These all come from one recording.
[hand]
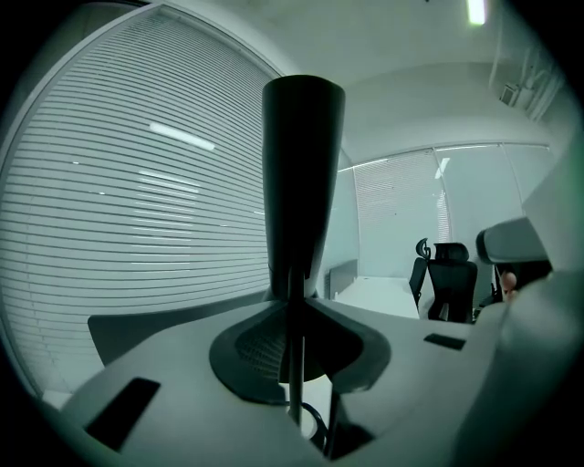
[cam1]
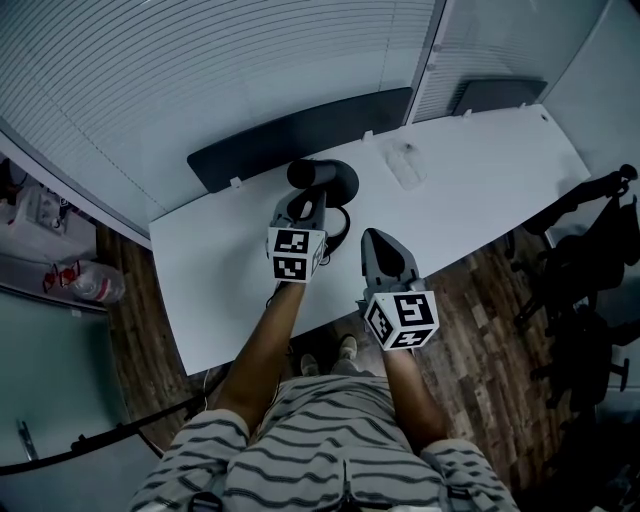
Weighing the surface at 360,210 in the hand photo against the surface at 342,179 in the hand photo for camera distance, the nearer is the surface at 342,179 in the hand photo.
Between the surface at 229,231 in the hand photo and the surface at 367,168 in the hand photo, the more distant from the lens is the surface at 367,168 in the hand photo.
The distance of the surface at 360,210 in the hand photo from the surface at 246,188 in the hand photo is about 1.5 metres.
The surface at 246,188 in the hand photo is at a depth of 0.5 metres.
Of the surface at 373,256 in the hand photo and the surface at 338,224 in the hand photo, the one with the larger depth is the surface at 373,256 in the hand photo.
